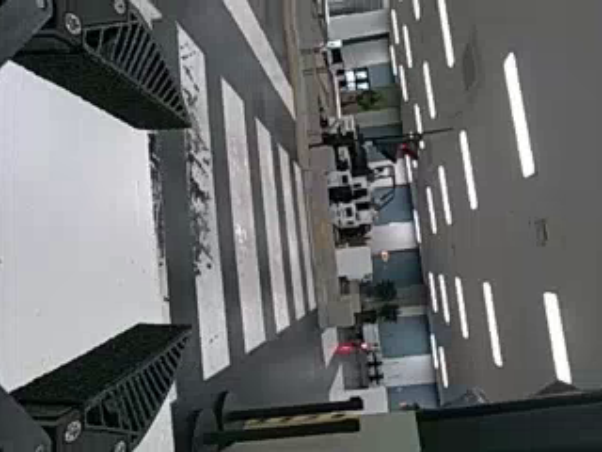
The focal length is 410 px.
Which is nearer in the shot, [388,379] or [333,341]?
[333,341]

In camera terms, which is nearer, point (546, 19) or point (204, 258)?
point (204, 258)

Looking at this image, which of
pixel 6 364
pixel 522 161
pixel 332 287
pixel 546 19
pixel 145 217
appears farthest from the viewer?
pixel 332 287

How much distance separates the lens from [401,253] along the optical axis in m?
13.625

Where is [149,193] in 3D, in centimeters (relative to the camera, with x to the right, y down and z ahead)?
(-24.8, -5.4, 69.5)

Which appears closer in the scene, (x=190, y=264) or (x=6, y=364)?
(x=6, y=364)

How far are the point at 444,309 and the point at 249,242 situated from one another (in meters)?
8.357

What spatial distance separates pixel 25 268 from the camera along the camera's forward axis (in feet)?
1.465

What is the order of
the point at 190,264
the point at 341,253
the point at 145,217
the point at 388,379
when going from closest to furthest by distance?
1. the point at 145,217
2. the point at 190,264
3. the point at 341,253
4. the point at 388,379

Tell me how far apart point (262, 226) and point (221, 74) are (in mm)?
1458

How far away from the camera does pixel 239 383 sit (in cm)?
300.1

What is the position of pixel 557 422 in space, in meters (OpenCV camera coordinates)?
(0.901, 0.692, 1.357)

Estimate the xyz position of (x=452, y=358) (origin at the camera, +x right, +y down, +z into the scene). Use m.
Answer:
(3.891, 3.410, 10.192)

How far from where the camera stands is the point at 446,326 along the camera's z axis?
10.653 metres

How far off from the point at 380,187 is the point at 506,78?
380.24 inches

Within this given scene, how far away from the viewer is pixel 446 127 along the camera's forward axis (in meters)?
7.548

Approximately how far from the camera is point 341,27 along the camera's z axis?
12.924 metres

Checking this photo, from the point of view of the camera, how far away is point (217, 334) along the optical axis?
272.5cm

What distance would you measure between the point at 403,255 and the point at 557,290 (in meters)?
10.077

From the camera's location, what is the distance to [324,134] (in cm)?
726.0

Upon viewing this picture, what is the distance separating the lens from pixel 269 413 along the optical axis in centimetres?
261.2

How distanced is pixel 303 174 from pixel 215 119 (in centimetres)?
378.8

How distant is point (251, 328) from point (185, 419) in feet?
4.007
